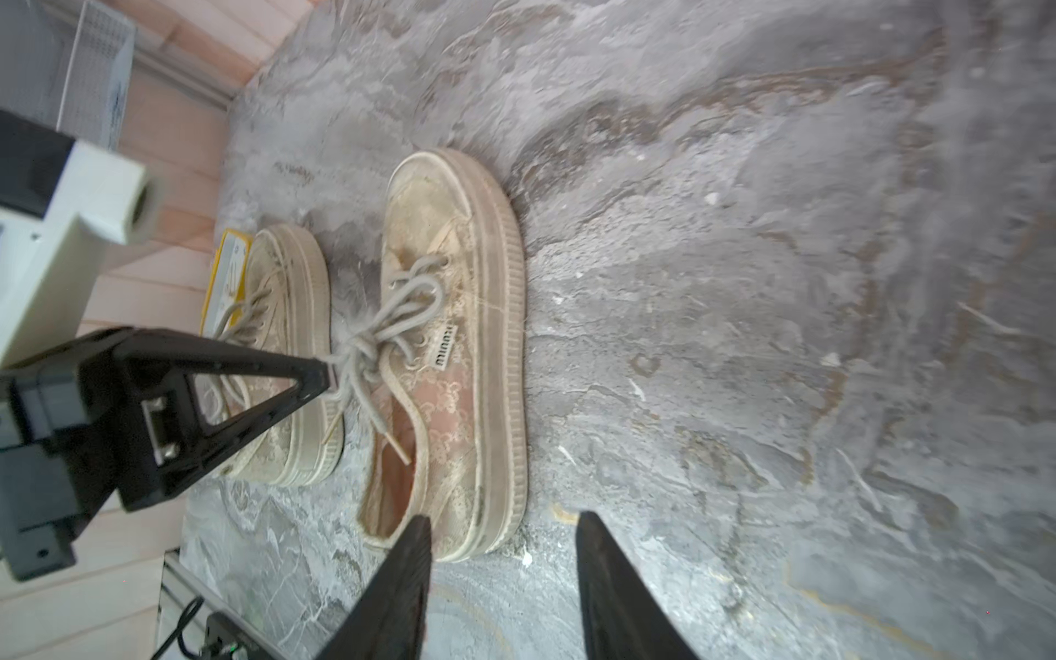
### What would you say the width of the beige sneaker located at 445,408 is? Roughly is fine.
10 cm

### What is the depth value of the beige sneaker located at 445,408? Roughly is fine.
20 cm

